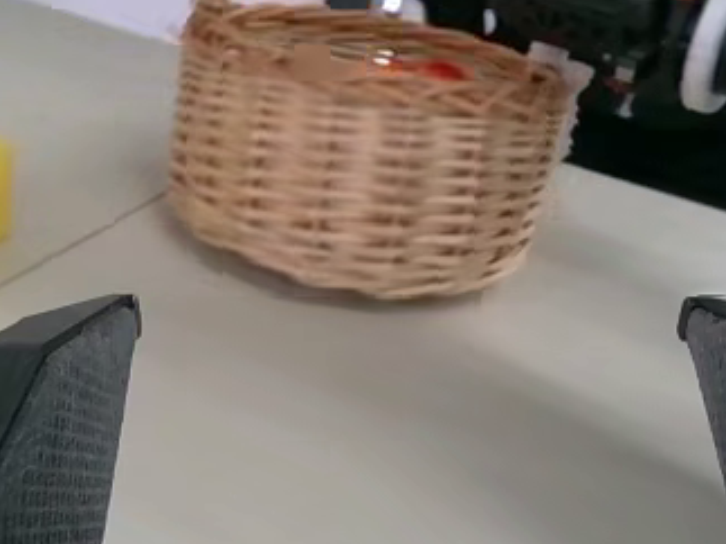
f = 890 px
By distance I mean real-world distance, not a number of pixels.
The Euclidean distance from the spot at pixel (342, 149) to the spot at pixel (194, 136) measures 8 cm.
The real-world distance between the spot at pixel (268, 252) and the spot at pixel (367, 320) is approximately 6 cm.
The camera depth at the spot at pixel (342, 149) is 40 cm.
Looking through the camera, the spot at pixel (268, 252) is about 43 cm away.
From the viewpoint of this photo, the spot at pixel (367, 320) is 43 cm away.
